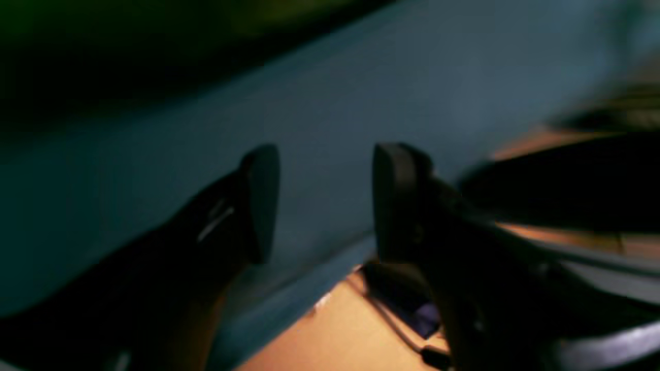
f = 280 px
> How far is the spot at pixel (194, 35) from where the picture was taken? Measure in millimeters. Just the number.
113
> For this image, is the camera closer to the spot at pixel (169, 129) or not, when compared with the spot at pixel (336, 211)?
Yep
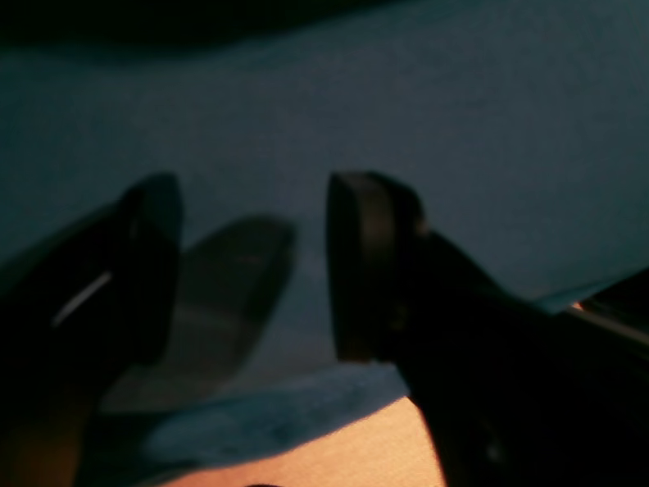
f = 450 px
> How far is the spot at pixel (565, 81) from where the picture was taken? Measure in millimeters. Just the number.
138
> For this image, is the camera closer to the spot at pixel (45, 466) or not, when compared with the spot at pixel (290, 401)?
Yep
